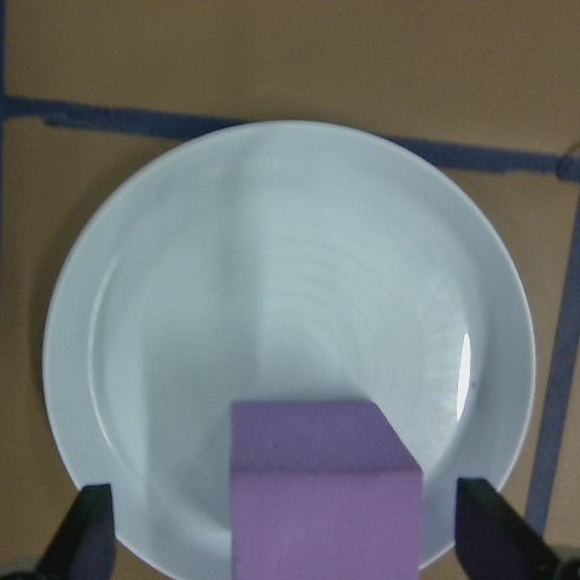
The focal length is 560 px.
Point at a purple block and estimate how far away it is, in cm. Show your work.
Position in the image: (326, 482)
Endpoints: (231, 491), (421, 491)
Size in the image = 421 - 231 = 190 px
Actual size ≈ 6.1 cm
Depth = focal length * actual size / size in the image = 560 * 6.1 / 190 = 18.0 cm
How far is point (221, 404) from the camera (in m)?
0.24
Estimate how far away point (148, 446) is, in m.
0.24
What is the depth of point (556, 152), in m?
0.22
